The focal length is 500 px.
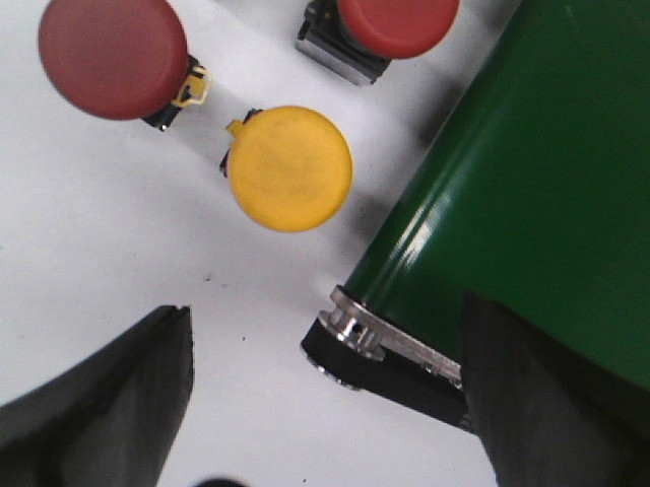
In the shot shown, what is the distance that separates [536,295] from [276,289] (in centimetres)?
11.2

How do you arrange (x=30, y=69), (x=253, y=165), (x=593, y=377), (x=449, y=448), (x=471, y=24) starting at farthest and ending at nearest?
(x=449, y=448), (x=471, y=24), (x=30, y=69), (x=253, y=165), (x=593, y=377)

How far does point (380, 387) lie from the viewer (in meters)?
0.175

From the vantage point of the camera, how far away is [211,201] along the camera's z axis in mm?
221

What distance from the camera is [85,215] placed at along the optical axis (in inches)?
8.33

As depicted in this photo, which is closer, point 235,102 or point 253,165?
point 253,165

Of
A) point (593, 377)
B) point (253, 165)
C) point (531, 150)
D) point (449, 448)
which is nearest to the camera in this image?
point (593, 377)

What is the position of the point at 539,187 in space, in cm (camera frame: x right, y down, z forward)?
(7.4, -1.2, 17.3)

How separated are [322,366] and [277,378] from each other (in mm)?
82

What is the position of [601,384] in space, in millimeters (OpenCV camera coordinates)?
(43, 26, 79)

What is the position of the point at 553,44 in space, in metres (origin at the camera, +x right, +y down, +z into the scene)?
(0.075, -0.058, 0.166)

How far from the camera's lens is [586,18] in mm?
167

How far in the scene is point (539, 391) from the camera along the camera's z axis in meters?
0.086

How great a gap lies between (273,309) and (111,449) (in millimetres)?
159

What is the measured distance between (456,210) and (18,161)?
17.3cm

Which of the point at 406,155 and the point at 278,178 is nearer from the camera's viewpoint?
the point at 278,178

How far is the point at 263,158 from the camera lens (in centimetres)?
14.8

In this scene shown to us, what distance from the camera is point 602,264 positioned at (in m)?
0.183

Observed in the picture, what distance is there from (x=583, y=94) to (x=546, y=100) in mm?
14

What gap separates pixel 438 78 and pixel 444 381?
13.4 cm

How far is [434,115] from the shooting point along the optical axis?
233 mm

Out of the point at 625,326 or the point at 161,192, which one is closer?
the point at 625,326

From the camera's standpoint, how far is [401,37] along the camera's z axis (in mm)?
151
